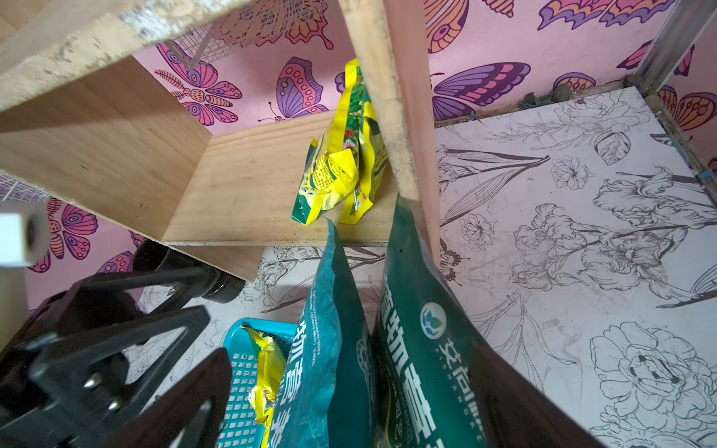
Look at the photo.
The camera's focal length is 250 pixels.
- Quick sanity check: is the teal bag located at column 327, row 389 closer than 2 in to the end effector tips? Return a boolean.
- False
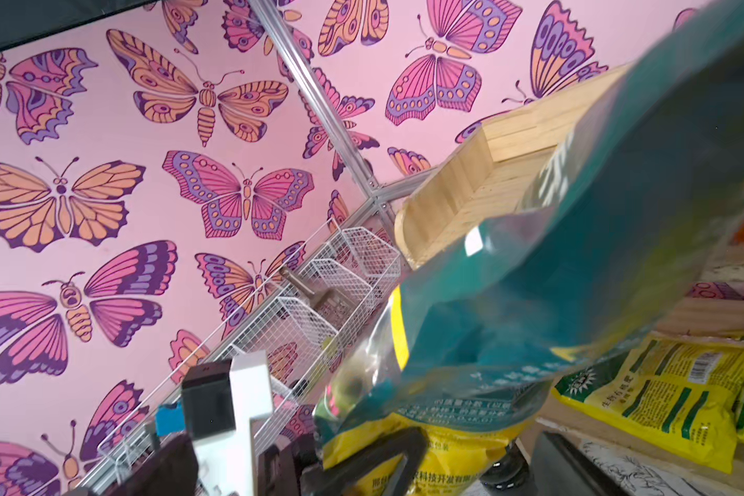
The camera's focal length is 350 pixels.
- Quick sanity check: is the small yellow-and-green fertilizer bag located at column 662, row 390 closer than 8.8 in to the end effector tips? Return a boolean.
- False
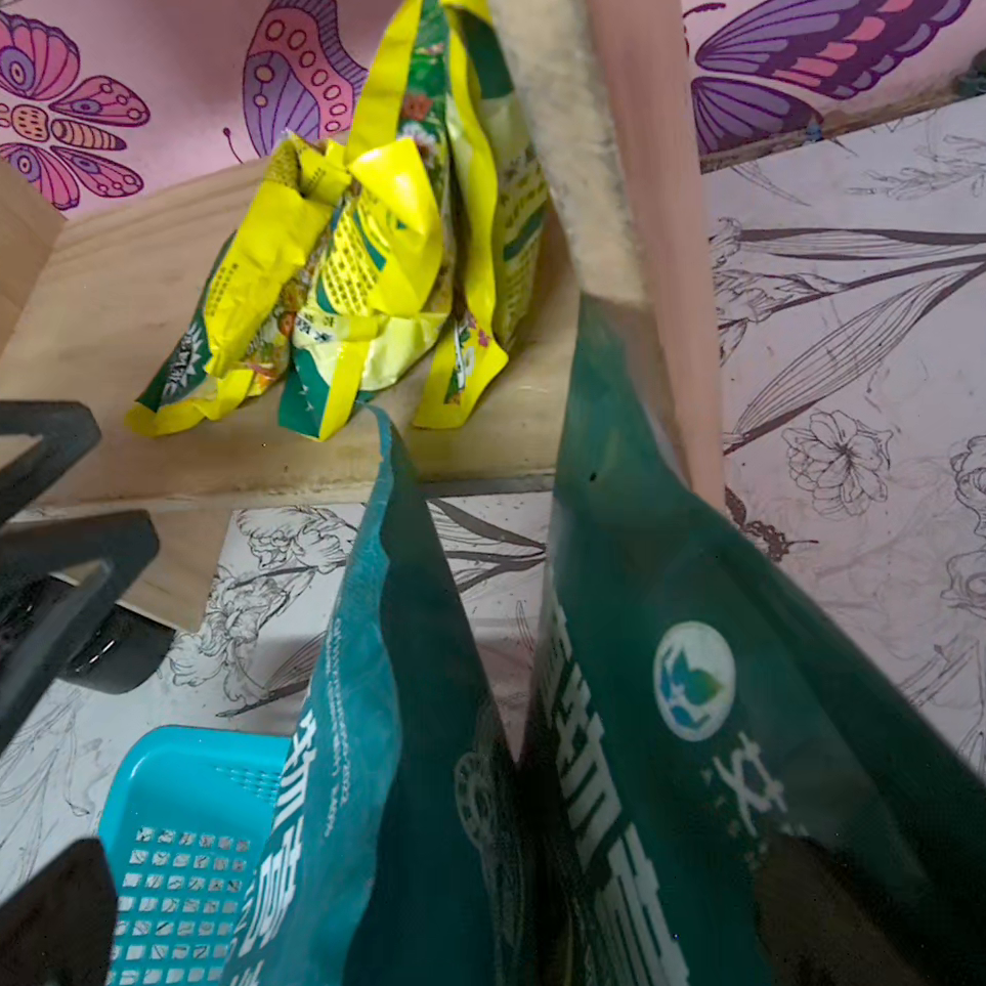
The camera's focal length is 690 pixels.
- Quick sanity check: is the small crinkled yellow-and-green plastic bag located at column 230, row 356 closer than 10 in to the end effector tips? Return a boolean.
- True
